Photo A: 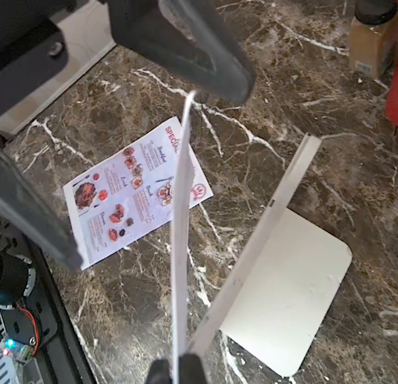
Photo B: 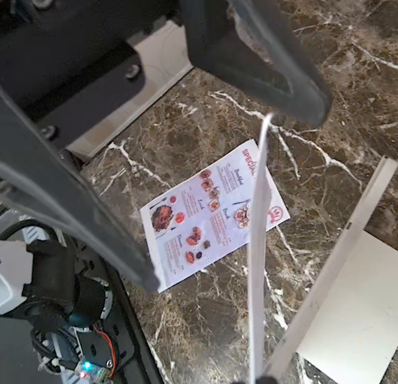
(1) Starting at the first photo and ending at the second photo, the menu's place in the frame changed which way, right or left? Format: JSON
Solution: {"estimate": "right"}
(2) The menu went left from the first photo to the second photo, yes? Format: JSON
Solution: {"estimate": "no"}
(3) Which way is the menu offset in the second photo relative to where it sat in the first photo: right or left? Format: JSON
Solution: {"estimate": "right"}
